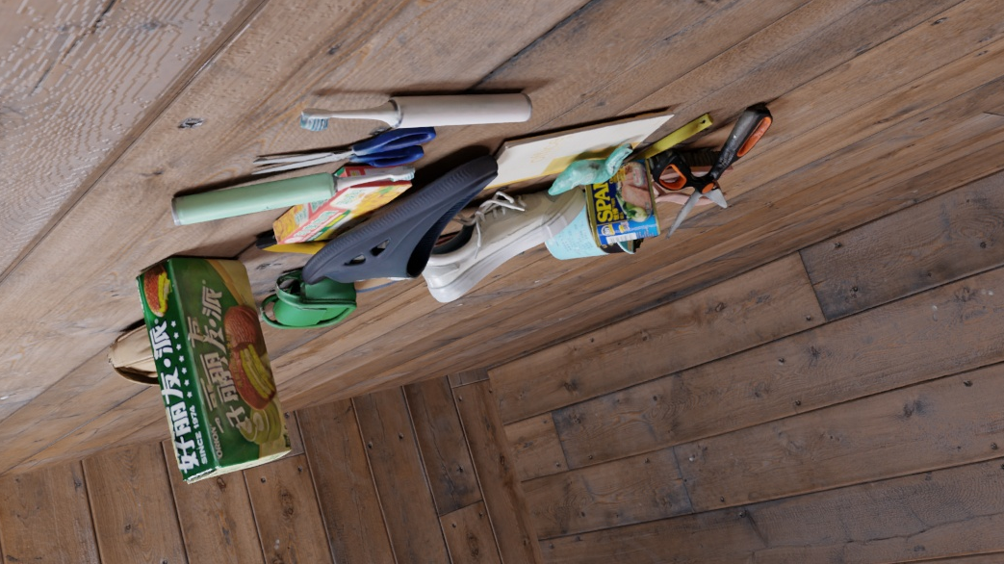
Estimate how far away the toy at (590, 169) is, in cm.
105.5
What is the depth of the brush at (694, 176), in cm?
121.2
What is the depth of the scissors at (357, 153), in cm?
82.0
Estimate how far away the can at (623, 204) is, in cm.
112.0
